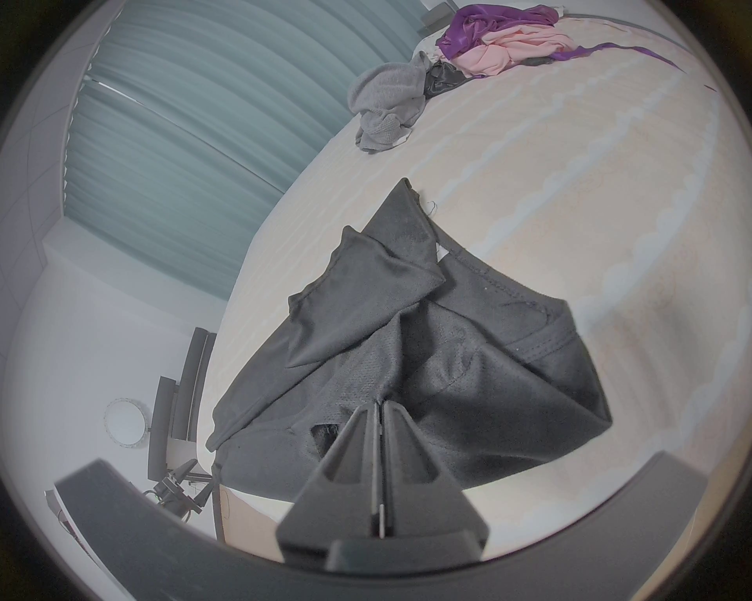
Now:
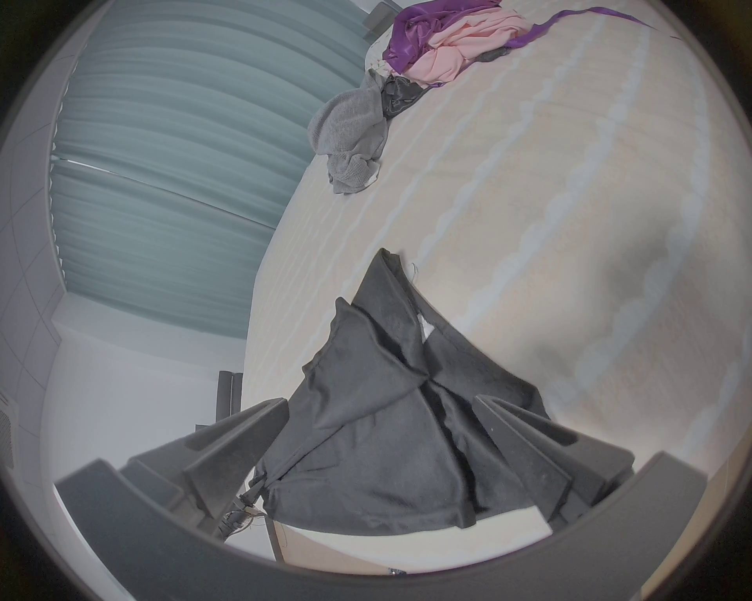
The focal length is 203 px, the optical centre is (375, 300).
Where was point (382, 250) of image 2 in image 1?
[405, 179]
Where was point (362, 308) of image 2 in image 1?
[371, 236]
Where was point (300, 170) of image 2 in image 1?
[325, 140]
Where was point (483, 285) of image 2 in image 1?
[505, 215]
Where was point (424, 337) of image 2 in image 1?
[439, 257]
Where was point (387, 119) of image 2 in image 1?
[426, 97]
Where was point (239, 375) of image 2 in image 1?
[213, 335]
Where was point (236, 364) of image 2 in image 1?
[214, 324]
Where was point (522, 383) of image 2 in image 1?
[548, 300]
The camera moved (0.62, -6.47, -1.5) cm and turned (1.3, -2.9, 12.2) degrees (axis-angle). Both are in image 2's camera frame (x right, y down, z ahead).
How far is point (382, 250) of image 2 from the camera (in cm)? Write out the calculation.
In image 1: (405, 179)
Lens distortion: too large to triangulate
Estimated depth ≈ 19.4 cm
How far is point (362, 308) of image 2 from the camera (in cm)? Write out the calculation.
In image 1: (371, 236)
Lens distortion: small
With the camera's turn undone = (371, 236) rotated by (-1.3, 2.9, -12.2) degrees = (368, 242)
Parallax in y = 242 - 308 = -66 px
Pixels from centre = 242 - 300 = -58 px
Depth = (focal length × move down - pixels from centre × move ahead) / parallax = (203 × (-6.47) - (-58) × (-1.5)) / (-66) = (-1313.41 - 87) / (-66) = -1400.41 / (-66) = 21.2 cm
